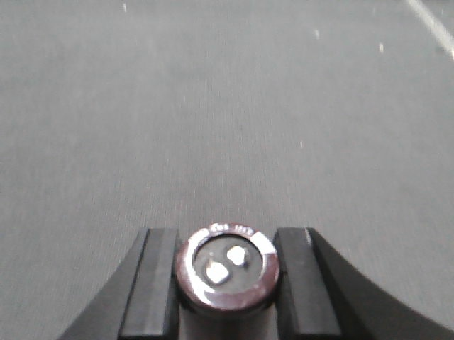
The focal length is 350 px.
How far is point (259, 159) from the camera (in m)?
0.377
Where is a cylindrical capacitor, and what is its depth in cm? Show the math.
Position in the image: (228, 263)
Edges: (177, 281), (277, 281)
Size in the image = 277 - 177 = 100 px
Actual size ≈ 2.6 cm
Distance from the camera = focal length · actual size / size in the image = 350 · 2.6 / 100 = 9.1 cm
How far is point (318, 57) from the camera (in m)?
0.515
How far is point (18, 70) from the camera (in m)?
0.454
